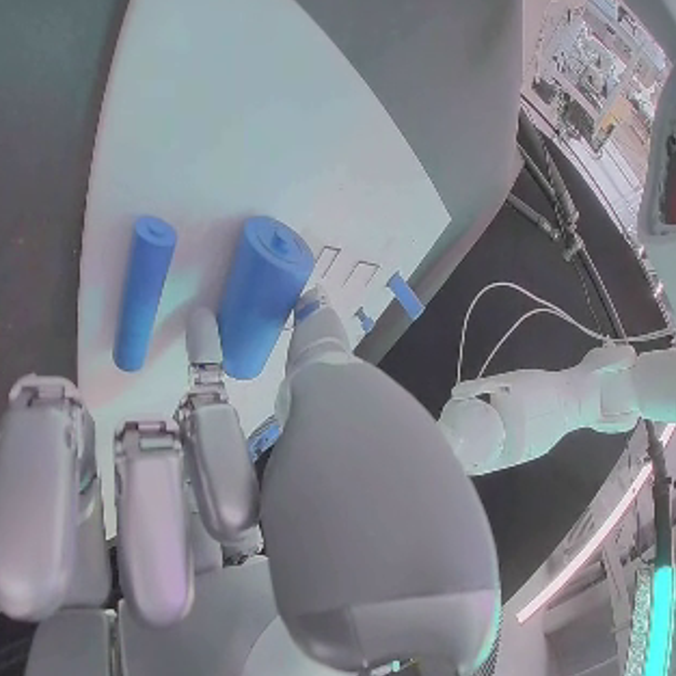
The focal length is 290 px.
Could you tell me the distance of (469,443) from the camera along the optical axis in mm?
380

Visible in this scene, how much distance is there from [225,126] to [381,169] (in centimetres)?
11.2

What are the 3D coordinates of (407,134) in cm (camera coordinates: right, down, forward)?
(4.7, -10.1, 17.1)

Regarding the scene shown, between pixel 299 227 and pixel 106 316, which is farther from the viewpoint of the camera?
pixel 299 227

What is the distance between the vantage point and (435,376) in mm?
812

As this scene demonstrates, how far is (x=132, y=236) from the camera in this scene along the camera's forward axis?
0.074 meters

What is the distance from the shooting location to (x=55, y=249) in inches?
2.41

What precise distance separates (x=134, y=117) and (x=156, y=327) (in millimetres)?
77

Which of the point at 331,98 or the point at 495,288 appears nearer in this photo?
the point at 331,98

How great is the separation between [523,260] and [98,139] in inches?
34.38

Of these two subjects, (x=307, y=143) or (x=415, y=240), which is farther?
(x=415, y=240)

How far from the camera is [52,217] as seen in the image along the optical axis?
0.056m

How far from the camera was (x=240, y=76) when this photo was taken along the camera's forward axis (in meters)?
0.076

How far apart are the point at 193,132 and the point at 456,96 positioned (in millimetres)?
193

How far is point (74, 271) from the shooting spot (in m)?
0.071

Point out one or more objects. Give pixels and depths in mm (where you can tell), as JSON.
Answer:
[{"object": "thick cylinder", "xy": [260, 294]}, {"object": "thin cylinder", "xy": [143, 290], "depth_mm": 80}]

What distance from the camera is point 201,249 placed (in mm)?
109

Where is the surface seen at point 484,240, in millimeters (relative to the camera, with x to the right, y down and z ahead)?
(399, -213, 749)
